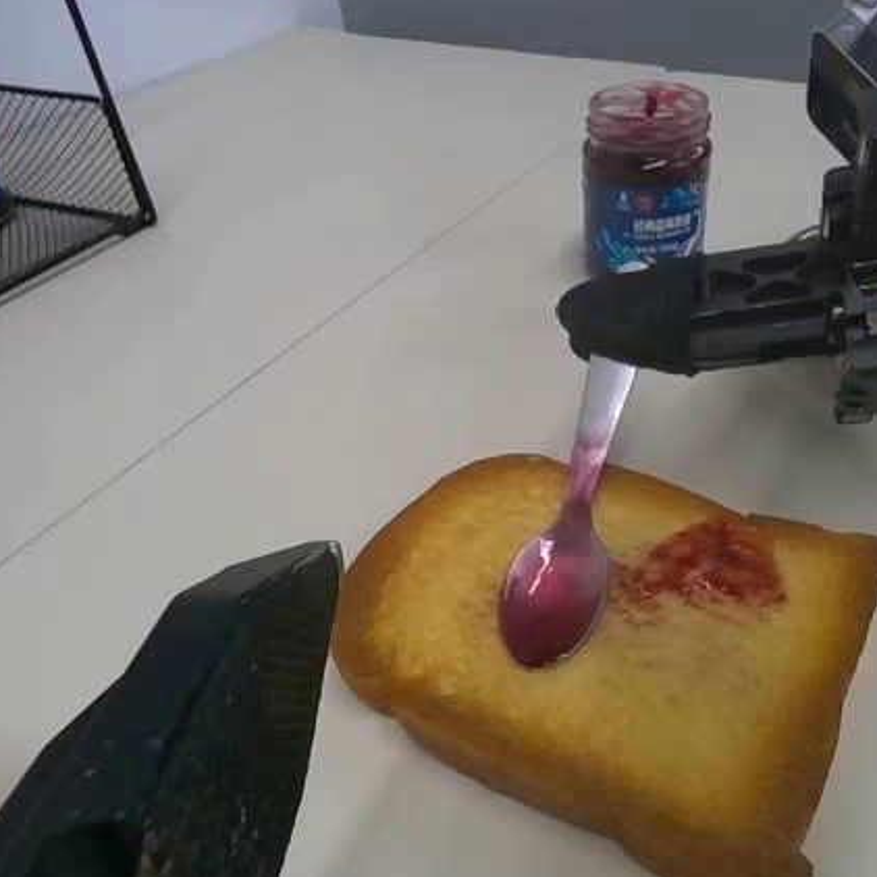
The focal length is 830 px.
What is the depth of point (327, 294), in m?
0.397
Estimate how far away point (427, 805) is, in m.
0.202
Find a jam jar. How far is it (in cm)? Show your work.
Position in the image: (647, 146)
Endpoints: (585, 177), (707, 177)
Size in the image = 707 - 585 = 122 px
Physical size ≈ 5.2 cm
Distance from the camera = focal length * physical size / size in the image = 830 * 5.2 / 122 = 35.4 cm
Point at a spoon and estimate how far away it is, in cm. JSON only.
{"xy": [560, 578], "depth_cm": 21.7}
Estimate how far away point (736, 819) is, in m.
0.173
